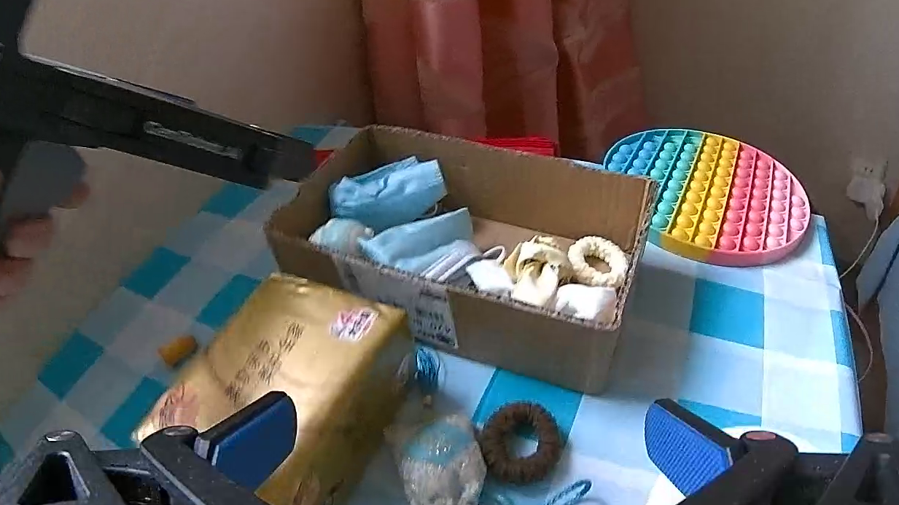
Operator: To get the brown scrunchie onto the cardboard box located at [518, 197], is the required image direction down or up?
Robot: up
Operator: Is the brown scrunchie wider than 1.9 cm across? Write 1 for yes and 0 for no.
Robot: 1
Operator: camera-relative depth of the cardboard box located at [518, 197] versus the brown scrunchie: farther or closer?
Robot: farther
